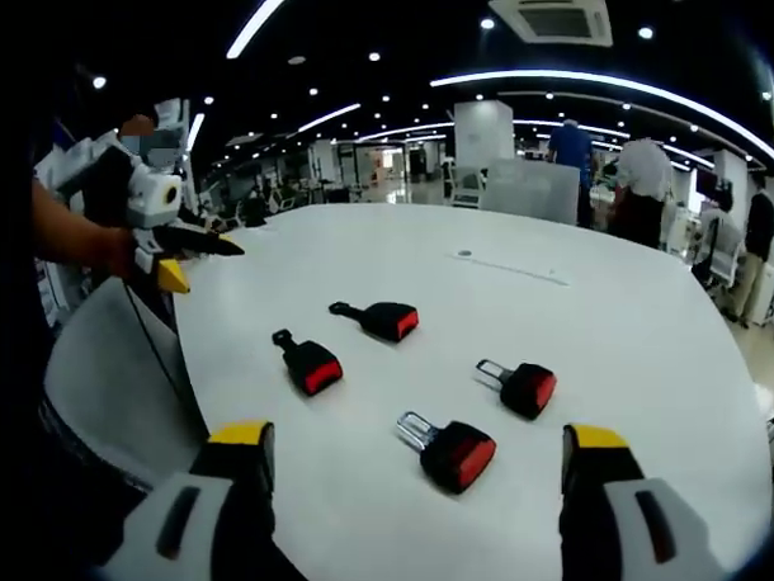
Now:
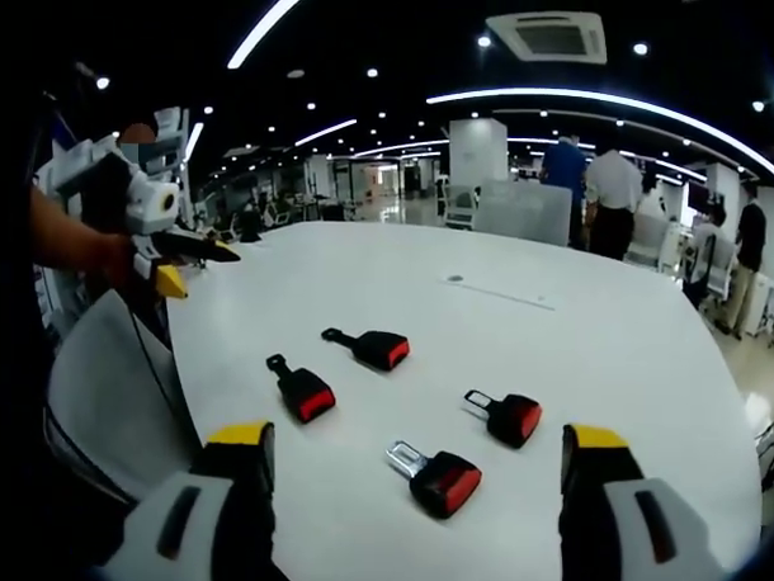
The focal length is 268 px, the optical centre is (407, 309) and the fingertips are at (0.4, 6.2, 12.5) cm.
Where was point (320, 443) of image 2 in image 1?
[326, 415]
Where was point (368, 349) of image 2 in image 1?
[376, 321]
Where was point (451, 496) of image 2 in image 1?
[464, 470]
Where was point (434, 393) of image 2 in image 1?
[444, 363]
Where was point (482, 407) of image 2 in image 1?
[495, 377]
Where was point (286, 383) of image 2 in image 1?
[291, 357]
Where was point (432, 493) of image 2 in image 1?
[444, 466]
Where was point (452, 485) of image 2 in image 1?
[465, 457]
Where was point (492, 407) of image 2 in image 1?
[505, 377]
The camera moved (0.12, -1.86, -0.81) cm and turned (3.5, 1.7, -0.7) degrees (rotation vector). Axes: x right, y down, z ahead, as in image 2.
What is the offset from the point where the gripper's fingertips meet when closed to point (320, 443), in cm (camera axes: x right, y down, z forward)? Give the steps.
Same point in image 1: (326, 415)
Lens distortion: too large to triangulate
Depth by eye ≈ 24.6 cm
Right of the camera ≈ -9.2 cm
Down from the camera ≈ 14.1 cm
Offset = (right, down, depth) - fingertips = (-9.2, 14.1, 24.6) - (0.4, 6.2, 12.5) = (-9.6, 7.9, 12.1) cm
If I closed now, would that point be between the fingertips? no
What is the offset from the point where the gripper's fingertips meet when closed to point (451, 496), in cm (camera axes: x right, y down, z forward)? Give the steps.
Same point in image 1: (464, 470)
Lens distortion: too large to triangulate
Depth by eye ≈ 16.9 cm
Right of the camera ≈ 3.3 cm
Down from the camera ≈ 14.6 cm
Offset = (right, down, depth) - fingertips = (3.3, 14.6, 16.9) - (0.4, 6.2, 12.5) = (2.9, 8.4, 4.4) cm
If I closed now, would that point be between the fingertips? no
